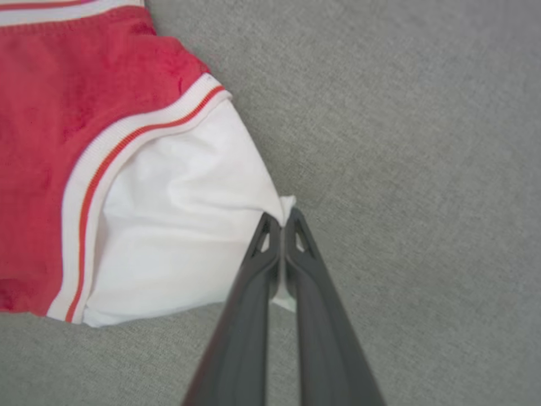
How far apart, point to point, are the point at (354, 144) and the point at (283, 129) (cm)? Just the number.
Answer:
4.4
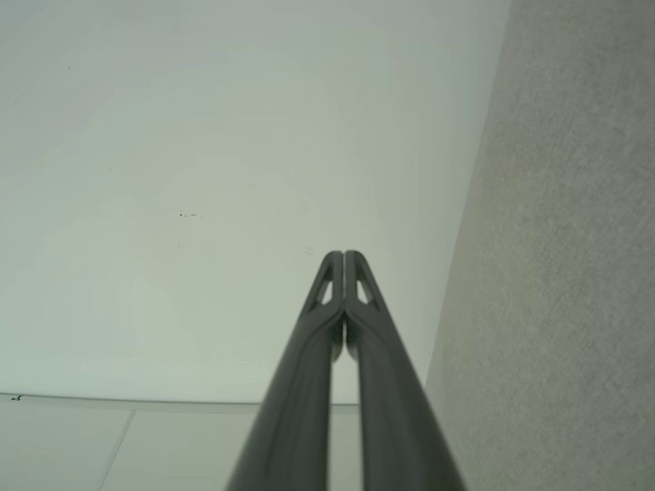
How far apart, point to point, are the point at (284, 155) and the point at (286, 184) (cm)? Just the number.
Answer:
5.1
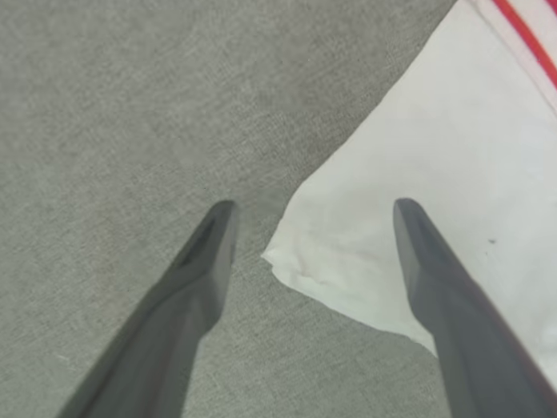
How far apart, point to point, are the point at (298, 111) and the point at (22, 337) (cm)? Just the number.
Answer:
16.7
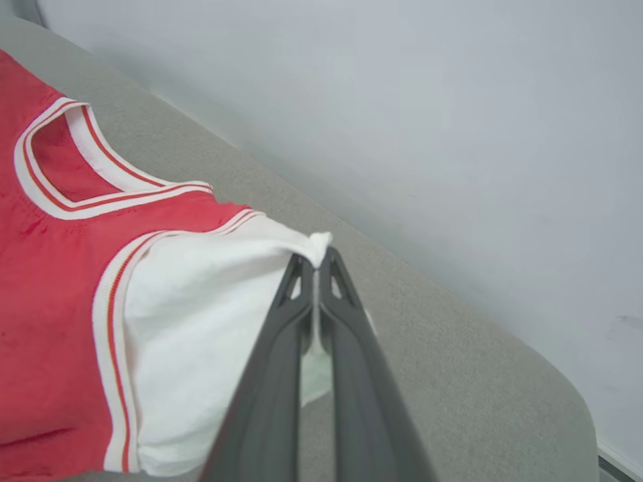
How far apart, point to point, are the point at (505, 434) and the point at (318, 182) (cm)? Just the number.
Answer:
46.6
